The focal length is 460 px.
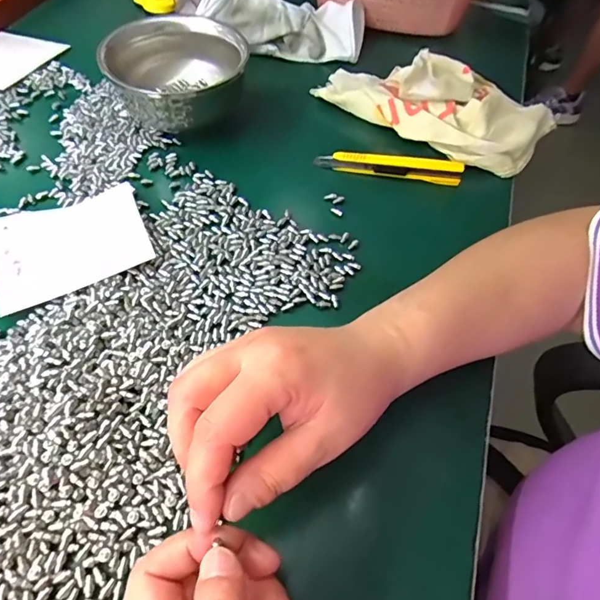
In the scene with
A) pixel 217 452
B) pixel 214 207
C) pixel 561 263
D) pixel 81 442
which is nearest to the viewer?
pixel 217 452

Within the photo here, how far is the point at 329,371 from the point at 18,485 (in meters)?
0.182

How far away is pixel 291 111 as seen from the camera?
48.7cm

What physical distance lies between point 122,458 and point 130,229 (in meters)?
0.169

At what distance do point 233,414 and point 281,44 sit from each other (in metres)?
0.466

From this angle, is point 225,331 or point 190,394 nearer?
point 190,394

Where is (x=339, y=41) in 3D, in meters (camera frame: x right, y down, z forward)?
(0.045, -0.293, 0.515)

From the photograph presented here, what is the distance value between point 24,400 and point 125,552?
106mm

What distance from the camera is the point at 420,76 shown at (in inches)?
16.05

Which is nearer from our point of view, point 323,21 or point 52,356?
point 52,356

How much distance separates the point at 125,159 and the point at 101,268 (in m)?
0.129

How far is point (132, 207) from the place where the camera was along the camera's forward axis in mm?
356

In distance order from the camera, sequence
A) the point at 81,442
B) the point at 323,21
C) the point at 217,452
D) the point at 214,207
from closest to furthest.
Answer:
the point at 217,452 → the point at 81,442 → the point at 214,207 → the point at 323,21

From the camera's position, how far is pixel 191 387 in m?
0.203

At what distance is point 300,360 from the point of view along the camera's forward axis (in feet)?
0.664

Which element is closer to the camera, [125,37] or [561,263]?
[561,263]

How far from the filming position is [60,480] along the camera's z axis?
9.90 inches

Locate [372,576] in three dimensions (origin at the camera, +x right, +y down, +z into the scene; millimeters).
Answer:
(41, 157, 260)

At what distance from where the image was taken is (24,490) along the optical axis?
0.811 ft

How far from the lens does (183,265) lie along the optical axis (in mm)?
346

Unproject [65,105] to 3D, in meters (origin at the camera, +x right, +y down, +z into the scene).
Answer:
(-0.232, -0.192, 0.452)

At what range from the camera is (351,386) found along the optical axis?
0.709 feet

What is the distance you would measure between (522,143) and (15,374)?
45.2 centimetres
